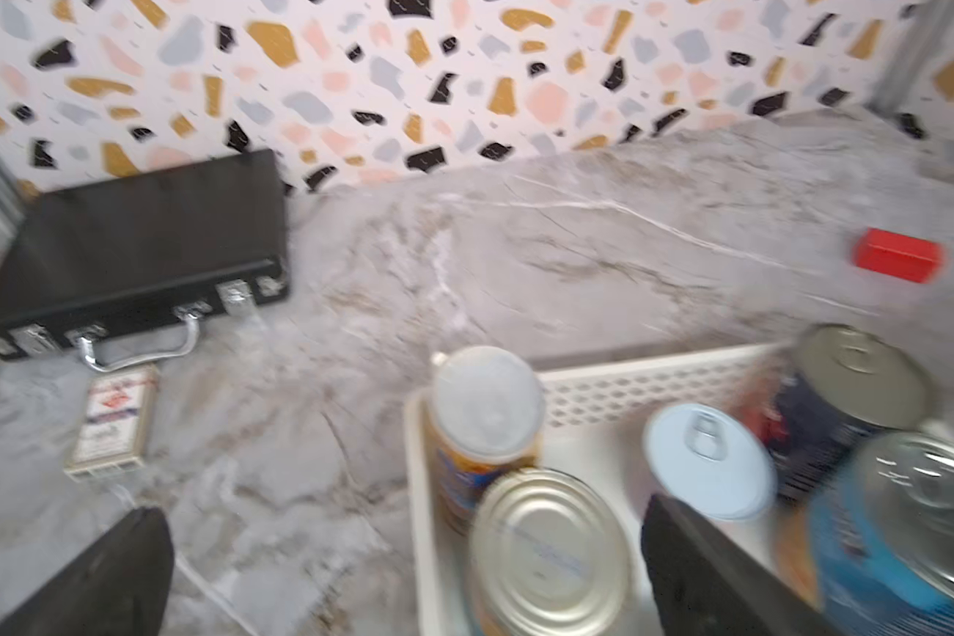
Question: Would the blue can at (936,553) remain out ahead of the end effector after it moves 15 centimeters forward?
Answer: no

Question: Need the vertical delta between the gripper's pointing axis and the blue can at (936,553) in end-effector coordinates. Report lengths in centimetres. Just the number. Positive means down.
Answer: 13.4

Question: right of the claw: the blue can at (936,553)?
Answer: yes

